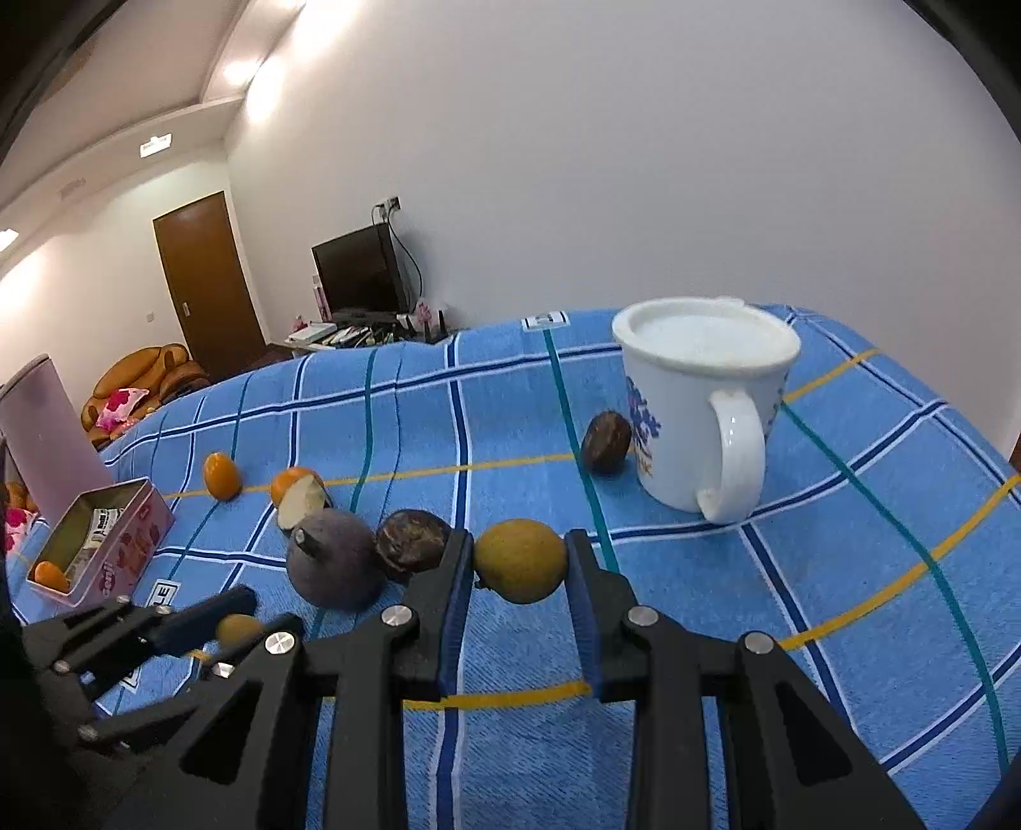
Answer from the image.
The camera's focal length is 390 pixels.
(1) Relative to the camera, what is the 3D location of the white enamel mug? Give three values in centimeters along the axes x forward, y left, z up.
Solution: 14.6, -7.9, 3.0
